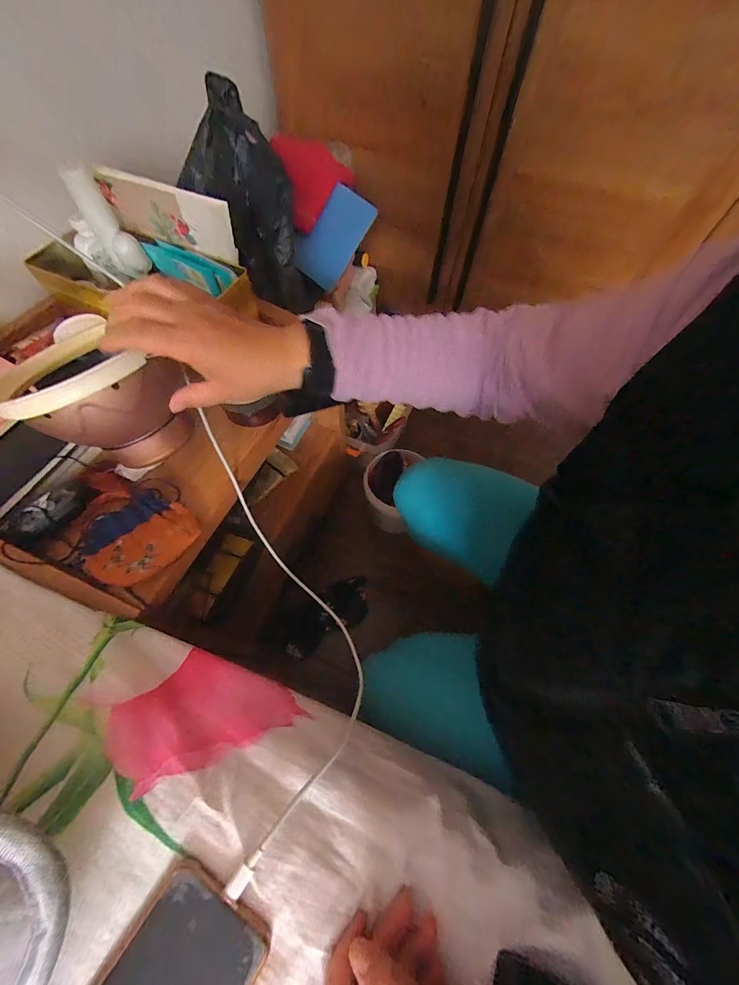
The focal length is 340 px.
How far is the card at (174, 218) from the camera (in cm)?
45.2
